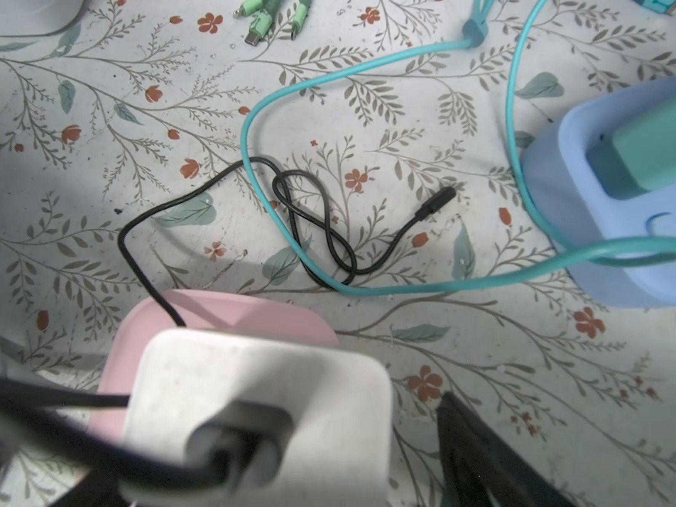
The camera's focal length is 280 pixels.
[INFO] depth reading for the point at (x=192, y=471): 4 cm
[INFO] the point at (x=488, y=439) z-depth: 8 cm
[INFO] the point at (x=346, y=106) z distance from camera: 18 cm
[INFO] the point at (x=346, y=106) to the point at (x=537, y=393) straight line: 18 cm
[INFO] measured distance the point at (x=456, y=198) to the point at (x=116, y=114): 21 cm
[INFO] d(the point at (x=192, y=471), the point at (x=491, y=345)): 15 cm
